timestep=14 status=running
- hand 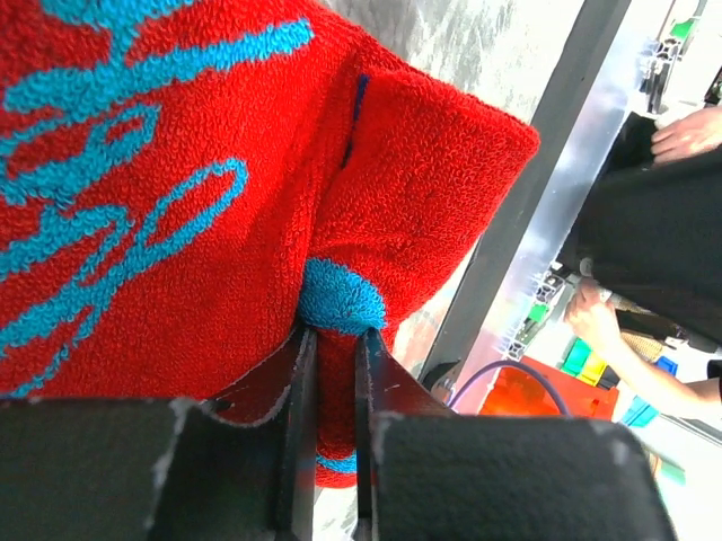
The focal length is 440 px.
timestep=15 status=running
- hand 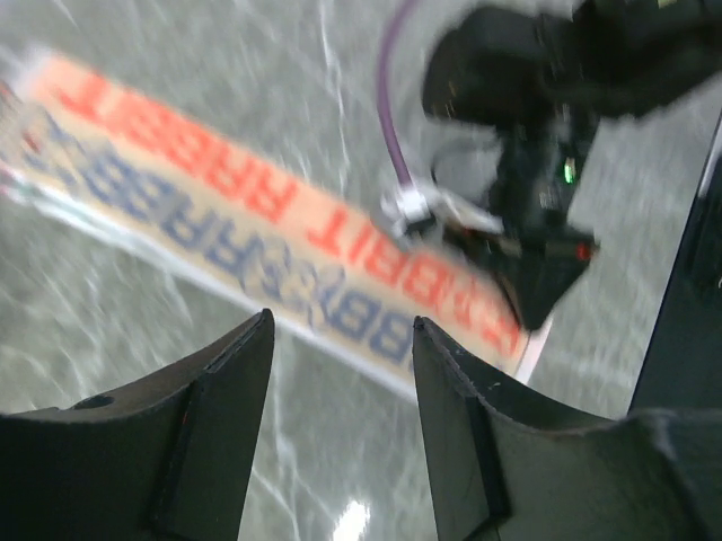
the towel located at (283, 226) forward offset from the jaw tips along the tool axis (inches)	8
